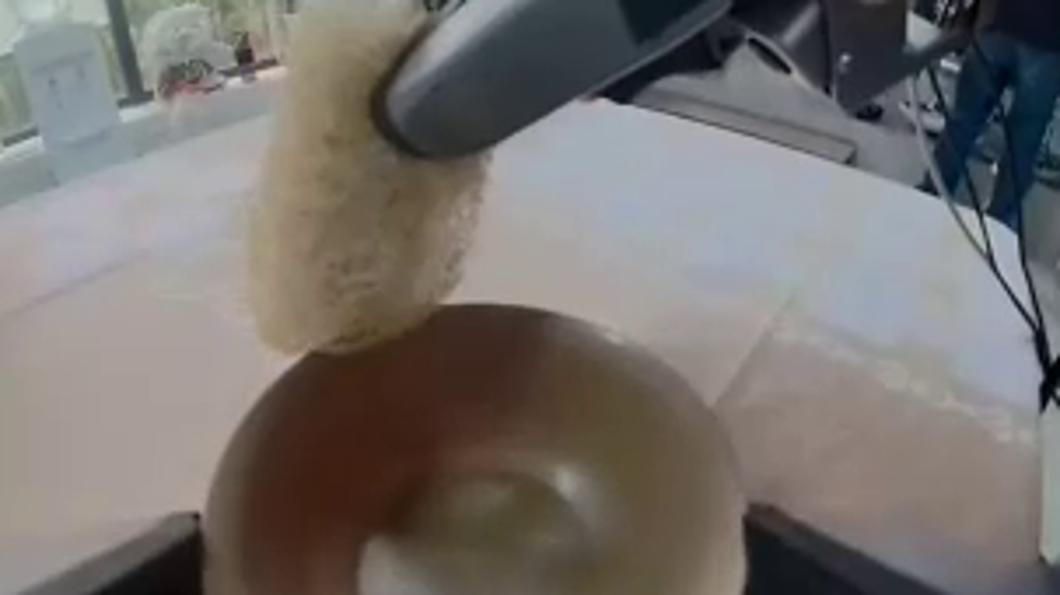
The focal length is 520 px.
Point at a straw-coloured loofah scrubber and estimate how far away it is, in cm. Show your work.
Location: (358, 208)
Edge pixels: (264, 156), (479, 203)
Apparent size = √((479 − 264)² + (203 − 156)²) = 220 px
Actual size ≈ 5.1 cm
Distance from the camera = focal length × actual size ÷ apparent size = 520 × 5.1 ÷ 220 = 12.1 cm
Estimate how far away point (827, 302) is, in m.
0.22
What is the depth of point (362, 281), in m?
0.12
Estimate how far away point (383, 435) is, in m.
0.14
